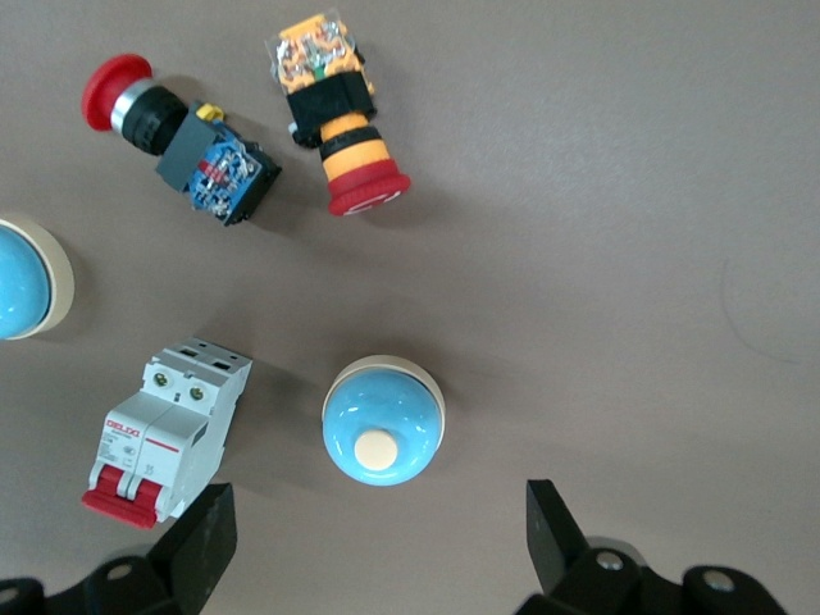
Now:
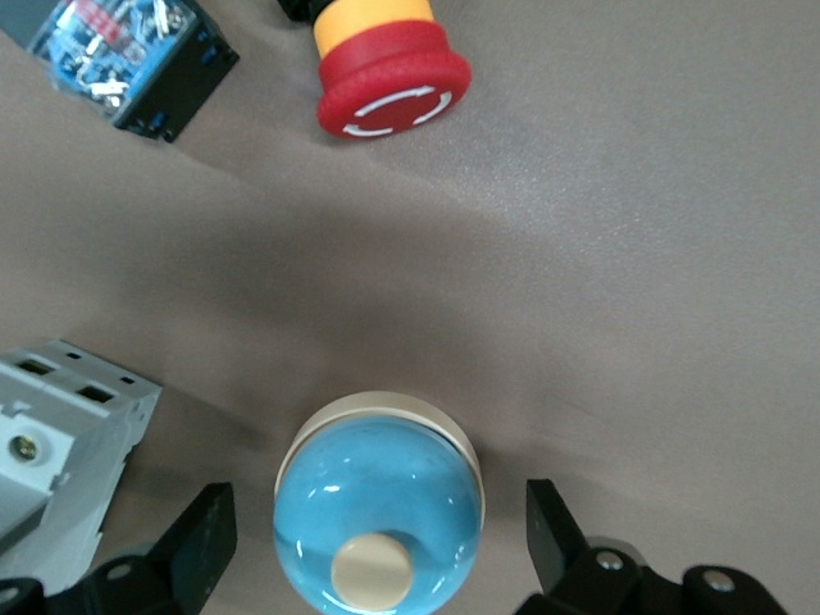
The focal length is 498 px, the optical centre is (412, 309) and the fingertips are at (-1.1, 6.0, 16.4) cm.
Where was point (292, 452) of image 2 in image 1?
[331, 392]
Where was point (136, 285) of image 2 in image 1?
[234, 301]
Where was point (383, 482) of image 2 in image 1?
[380, 403]
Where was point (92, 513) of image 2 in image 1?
[222, 433]
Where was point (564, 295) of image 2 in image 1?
[486, 292]
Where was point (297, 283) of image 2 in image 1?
[326, 295]
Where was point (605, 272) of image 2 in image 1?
[510, 277]
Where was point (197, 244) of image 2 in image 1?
[266, 276]
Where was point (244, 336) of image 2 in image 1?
[297, 327]
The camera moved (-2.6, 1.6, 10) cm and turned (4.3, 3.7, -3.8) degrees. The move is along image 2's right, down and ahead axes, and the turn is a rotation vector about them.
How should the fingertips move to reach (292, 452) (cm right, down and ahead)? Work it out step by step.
Same point in image 1: (331, 392)
Lens distortion: small
Without the rotation = (331, 392) rotated by (-4.3, -3.7, 3.8) degrees = (289, 425)
Disparity in y = 425 − 452 = -27 px
Pixels from centre = 425 − 309 = 116 px
Depth = (focal length × move down − pixels from centre × move ahead) ÷ disparity = (498 × 1.6 − 116 × 10) ÷ (-27) = (796.8 − 1160) ÷ (-27) = -363.2 ÷ (-27) = 13.5 cm
Right of the camera = (x − centre x) × depth ÷ focal length = (292 − 412) × 13.5 ÷ 498 = -3.3 cm
Down from the camera = (y − centre y) × depth ÷ focal length = (452 − 309) × 13.5 ÷ 498 = 3.9 cm
From the fingertips = (right, down, depth) − fingertips = (-3.3, 3.9, 13.5) − (-1.1, 6.0, 16.4) = (-2.2, -2.1, -2.9) cm
If I closed now, would that point be between the fingertips? no
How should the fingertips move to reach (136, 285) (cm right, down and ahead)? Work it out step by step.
Same point in image 1: (234, 301)
Lens distortion: small
Without the rotation = (234, 301) rotated by (-4.3, -3.7, 3.8) degrees = (196, 325)
Disparity in x = 196 − 136 = 60 px
Pixels from centre = 196 − 412 = -216 px
Depth = (focal length × move right − pixels from centre × move ahead) ÷ disparity = (498 × (-2.6) − (-216) × 10) ÷ 60 = (-1294.8 − (-2160)) ÷ 60 = 865.2 ÷ 60 = 14.4 cm
Right of the camera = (x − centre x) × depth ÷ focal length = (136 − 412) × 14.4 ÷ 498 = -8.0 cm
Down from the camera = (y − centre y) × depth ÷ focal length = (285 − 309) × 14.4 ÷ 498 = -0.7 cm
From the fingertips = (right, down, depth) − fingertips = (-8.0, -0.7, 14.4) − (-1.1, 6.0, 16.4) = (-6.9, -6.7, -2.0) cm
If I closed now, would that point be between the fingertips? no
